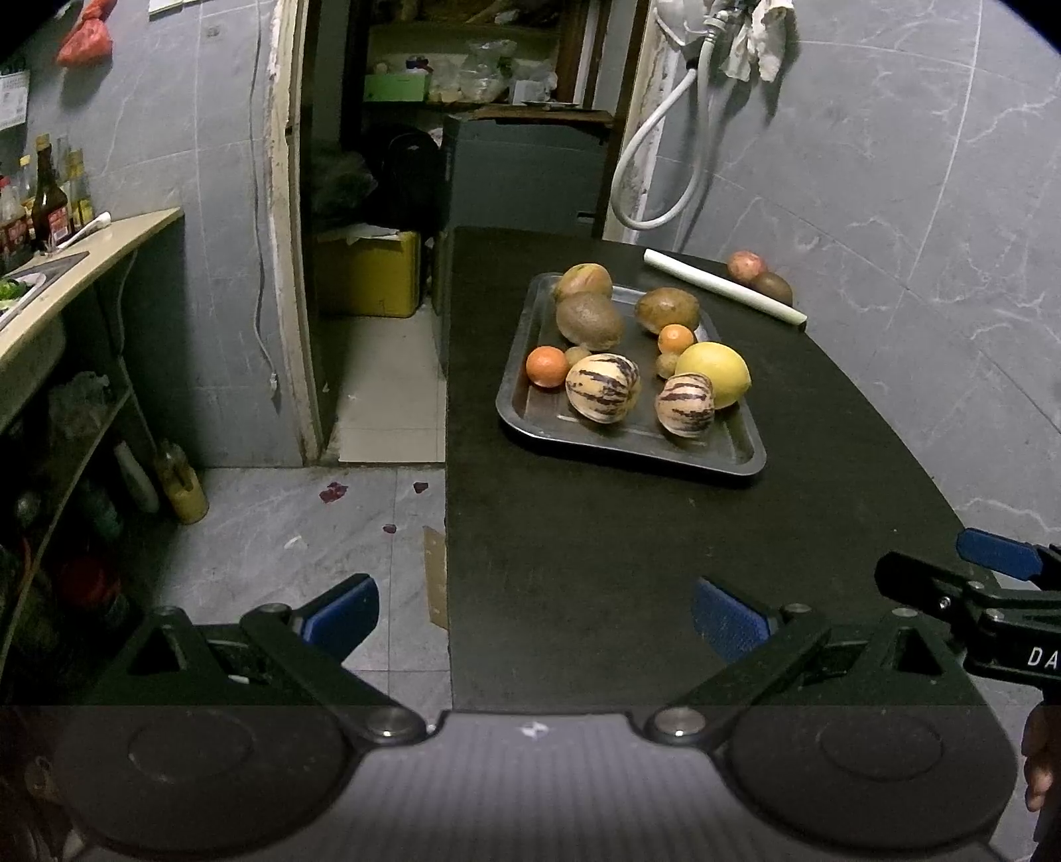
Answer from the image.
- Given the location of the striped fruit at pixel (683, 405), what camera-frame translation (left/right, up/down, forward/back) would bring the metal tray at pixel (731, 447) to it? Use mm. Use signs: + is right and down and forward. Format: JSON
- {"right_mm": -50, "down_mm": -28, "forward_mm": -35}
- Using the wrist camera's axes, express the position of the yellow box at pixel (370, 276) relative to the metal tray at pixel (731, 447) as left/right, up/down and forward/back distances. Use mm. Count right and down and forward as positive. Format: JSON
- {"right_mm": -787, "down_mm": -681, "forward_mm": 1332}
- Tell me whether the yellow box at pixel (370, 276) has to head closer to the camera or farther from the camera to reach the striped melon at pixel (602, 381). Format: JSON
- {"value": "closer"}
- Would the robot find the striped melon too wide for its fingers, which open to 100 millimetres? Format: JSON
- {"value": false}
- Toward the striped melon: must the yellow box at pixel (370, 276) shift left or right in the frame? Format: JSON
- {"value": "right"}
